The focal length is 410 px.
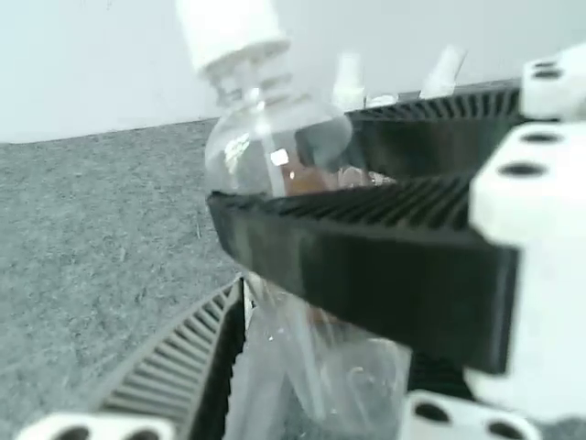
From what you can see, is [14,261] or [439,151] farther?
[14,261]

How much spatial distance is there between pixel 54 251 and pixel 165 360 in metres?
0.291

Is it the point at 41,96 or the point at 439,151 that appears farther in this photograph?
the point at 41,96

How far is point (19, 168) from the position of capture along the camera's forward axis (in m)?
0.408

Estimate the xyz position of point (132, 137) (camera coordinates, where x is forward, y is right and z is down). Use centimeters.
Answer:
(45.5, -17.4, -9.3)

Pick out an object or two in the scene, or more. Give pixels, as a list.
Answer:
- clear bottle (320, 376)

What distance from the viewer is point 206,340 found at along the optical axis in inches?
4.00

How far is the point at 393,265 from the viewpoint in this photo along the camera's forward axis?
0.064m

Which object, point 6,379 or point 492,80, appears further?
point 492,80

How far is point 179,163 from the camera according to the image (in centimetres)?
42.7

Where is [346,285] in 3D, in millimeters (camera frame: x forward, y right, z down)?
(72, 10, 11)

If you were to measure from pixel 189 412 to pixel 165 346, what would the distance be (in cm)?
2.2

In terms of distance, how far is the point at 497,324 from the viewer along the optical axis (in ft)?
0.193

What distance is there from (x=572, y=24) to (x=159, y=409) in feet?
2.398

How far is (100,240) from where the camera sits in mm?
347

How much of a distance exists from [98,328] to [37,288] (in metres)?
0.065

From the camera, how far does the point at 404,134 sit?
111mm

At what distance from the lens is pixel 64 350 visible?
0.908ft
